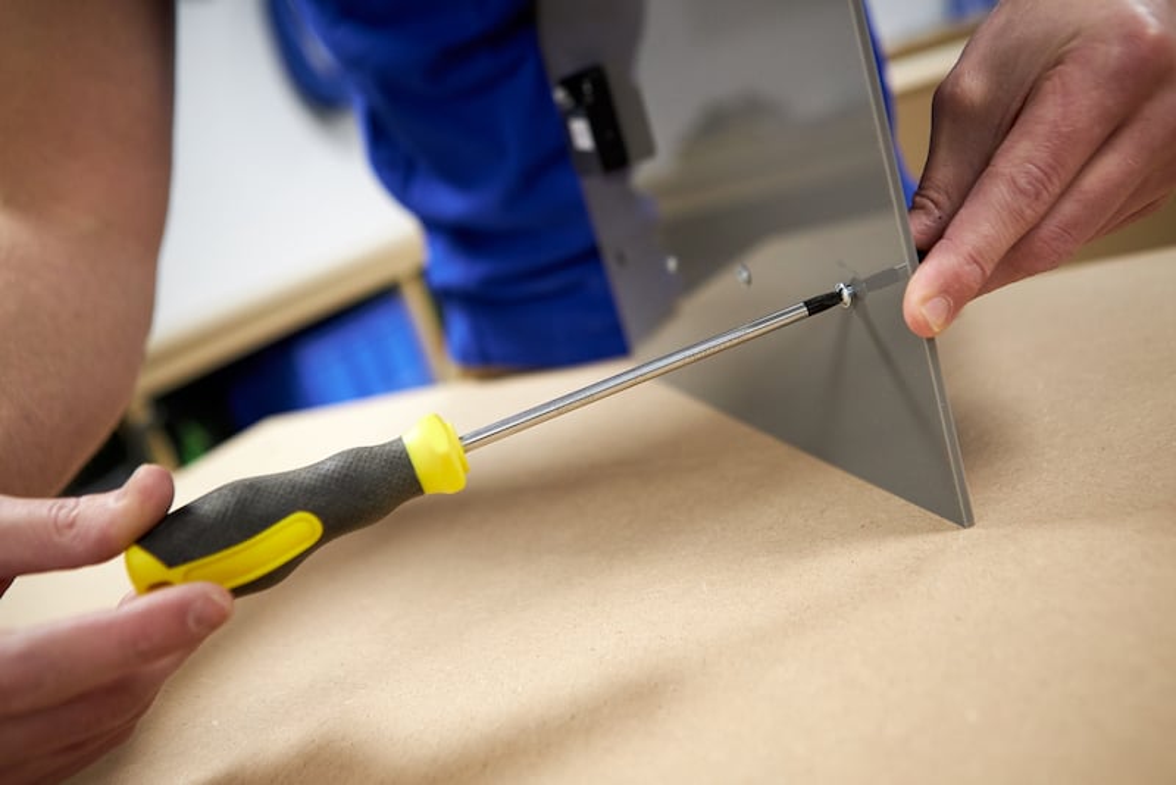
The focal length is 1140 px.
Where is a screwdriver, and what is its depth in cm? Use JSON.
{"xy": [371, 484], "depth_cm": 32.2}
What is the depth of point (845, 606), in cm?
31.2
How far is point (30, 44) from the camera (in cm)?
44.4
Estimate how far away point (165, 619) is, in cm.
29.0
